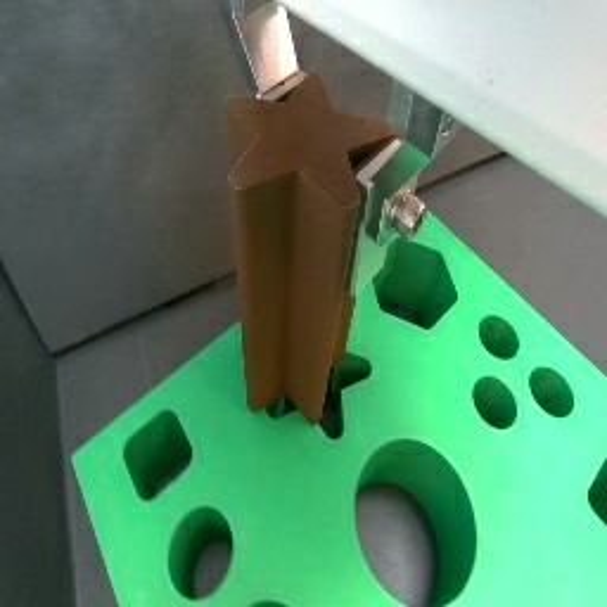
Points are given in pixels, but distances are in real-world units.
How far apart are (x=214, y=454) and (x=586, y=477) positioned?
0.554ft

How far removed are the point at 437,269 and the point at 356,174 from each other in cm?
13.4

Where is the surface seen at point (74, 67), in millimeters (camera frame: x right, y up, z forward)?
(-139, 112, 231)

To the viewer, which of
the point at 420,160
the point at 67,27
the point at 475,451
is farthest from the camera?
the point at 67,27

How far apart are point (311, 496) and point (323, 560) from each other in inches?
0.79

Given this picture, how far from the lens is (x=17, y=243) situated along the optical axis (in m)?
0.231

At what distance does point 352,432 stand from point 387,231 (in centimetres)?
8.6

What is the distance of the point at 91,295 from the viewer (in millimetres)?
248

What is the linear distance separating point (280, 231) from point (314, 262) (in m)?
0.013

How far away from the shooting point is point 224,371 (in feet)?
0.622

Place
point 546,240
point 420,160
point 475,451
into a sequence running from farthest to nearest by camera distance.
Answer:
point 546,240, point 475,451, point 420,160

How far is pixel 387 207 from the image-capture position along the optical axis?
113 millimetres

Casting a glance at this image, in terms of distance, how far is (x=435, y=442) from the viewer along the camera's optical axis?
17.5cm

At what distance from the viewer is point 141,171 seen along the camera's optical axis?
0.250 metres

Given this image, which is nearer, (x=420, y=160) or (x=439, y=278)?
(x=420, y=160)

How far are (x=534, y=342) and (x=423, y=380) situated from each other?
2.68 inches

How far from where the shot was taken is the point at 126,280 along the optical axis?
0.255 meters

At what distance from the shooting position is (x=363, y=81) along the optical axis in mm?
297

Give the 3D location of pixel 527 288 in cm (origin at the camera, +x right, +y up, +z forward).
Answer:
(17.8, 1.1, 28.4)

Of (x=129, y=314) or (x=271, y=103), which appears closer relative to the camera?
(x=271, y=103)

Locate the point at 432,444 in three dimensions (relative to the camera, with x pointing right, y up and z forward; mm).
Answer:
(64, -49, 175)

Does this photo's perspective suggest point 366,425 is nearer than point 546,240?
Yes

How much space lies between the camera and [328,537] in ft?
0.506
